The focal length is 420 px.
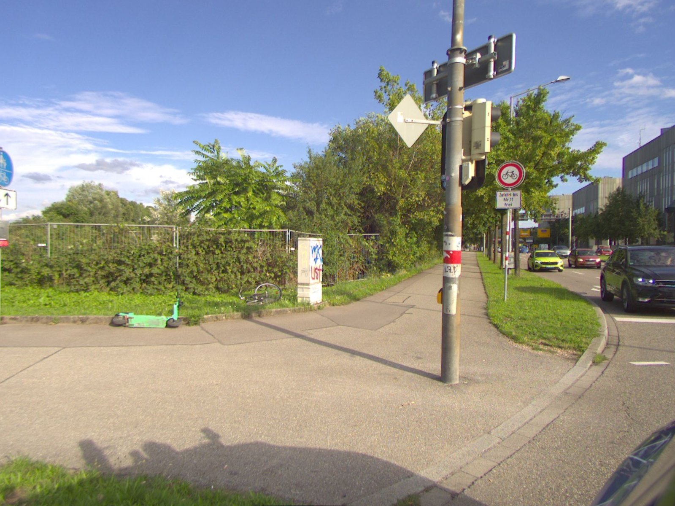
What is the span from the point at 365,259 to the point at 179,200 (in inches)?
323

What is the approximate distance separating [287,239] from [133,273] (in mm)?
4604

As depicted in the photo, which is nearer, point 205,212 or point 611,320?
point 611,320

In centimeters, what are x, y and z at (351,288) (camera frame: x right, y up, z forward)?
(39, -97, 1196)

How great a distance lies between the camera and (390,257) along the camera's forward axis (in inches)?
721

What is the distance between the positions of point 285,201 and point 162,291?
16.8 feet

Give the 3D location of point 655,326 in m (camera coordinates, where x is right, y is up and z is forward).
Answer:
(6.29, -1.41, 8.87)

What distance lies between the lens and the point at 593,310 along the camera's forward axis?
9.31 metres

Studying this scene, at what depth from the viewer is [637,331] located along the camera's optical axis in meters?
8.41

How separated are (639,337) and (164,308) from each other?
334 inches

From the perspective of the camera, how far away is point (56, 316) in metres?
6.77

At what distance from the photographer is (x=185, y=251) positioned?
1189cm

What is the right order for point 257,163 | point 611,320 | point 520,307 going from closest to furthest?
1. point 611,320
2. point 520,307
3. point 257,163

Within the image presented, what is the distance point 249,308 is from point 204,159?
7.32m

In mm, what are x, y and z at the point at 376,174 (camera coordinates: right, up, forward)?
(1580, 3063, 17131)

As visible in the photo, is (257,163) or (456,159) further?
(456,159)

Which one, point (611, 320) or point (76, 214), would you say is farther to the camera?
point (76, 214)

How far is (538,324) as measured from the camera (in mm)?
8039

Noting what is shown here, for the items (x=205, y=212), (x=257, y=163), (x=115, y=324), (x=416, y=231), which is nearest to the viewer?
(x=115, y=324)

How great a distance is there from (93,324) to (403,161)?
12713 mm

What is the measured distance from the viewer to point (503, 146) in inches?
768

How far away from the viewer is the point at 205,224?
1389cm

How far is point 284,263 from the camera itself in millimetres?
12987
